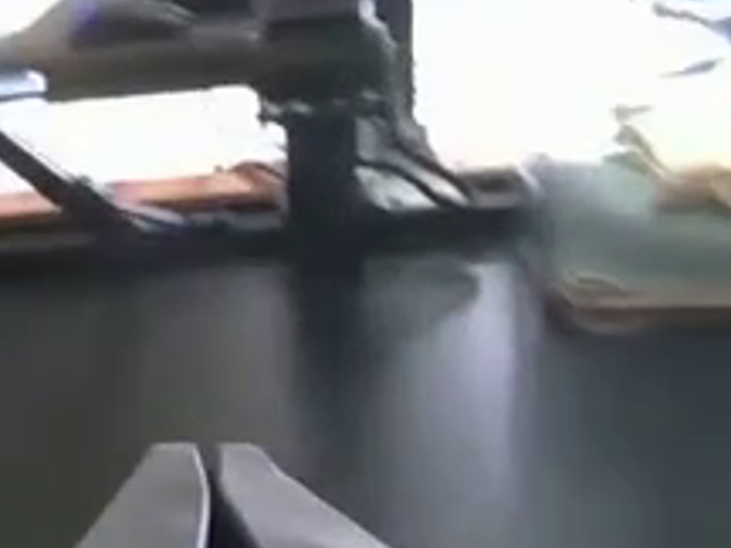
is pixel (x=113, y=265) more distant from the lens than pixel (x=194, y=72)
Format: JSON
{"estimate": false}
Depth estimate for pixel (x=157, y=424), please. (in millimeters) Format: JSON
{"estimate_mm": 539}
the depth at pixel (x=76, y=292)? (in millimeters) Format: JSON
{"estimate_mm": 689}
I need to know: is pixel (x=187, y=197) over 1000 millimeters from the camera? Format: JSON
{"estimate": false}
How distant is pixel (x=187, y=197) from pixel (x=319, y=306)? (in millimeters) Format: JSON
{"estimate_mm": 162}
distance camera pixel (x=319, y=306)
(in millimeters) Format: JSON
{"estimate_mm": 656}
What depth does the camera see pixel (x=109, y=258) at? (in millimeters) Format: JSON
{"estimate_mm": 734}
